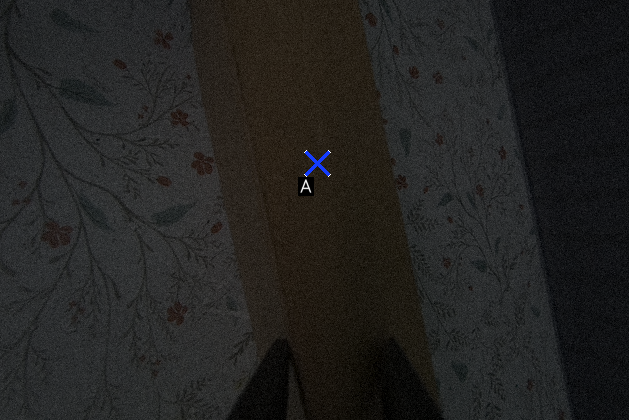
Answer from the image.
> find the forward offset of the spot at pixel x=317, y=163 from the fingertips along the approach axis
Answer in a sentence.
The remaining forward travel before the fingers are even with the spot at pixel x=317, y=163 is 2.1 cm.
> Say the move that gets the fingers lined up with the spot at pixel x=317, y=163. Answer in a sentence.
Centering the claw on the spot at pixel x=317, y=163 means moving it 0.4 cm to the left and 5.5 cm up.
